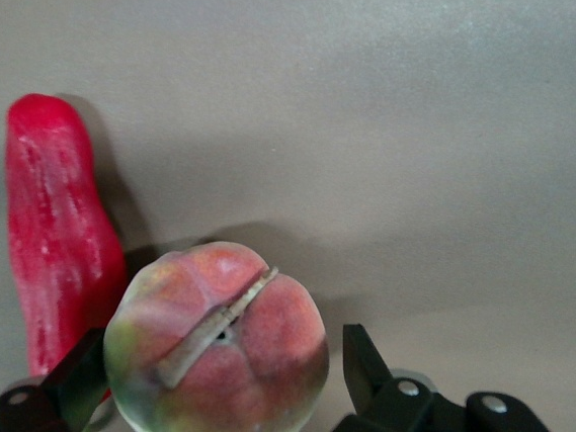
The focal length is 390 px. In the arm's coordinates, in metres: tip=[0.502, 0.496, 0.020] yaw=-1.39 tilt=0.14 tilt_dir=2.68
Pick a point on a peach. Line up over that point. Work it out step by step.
Peach: pixel (215, 341)
Where the gripper would land: (228, 333)
Error right in the picture ≈ 0.001 m
Error up in the picture ≈ 0.021 m (measured parallel to the ground, though from here the point appears below the landing spot)
Picture right, in the arm's axes = (cos(yaw), sin(yaw)) = (cos(-1.39), sin(-1.39)) = (0.180, -0.984)
Picture up, in the arm's axes = (-sin(yaw), cos(yaw)) = (0.984, 0.180)
Move = error right × picture right + error up × picture up = 0.001 × (0.180, -0.984) + 0.021 × (0.984, 0.180) = (0.021, 0.003) m
New position = tip + move = (0.502, 0.496) + (0.021, 0.003) = (0.523, 0.499) m
Length of the move = √(0.021² + 0.003²) = 0.021 m
Lined up before moving (within 0.02 m)? 0.021 ≥ 0.02, so no
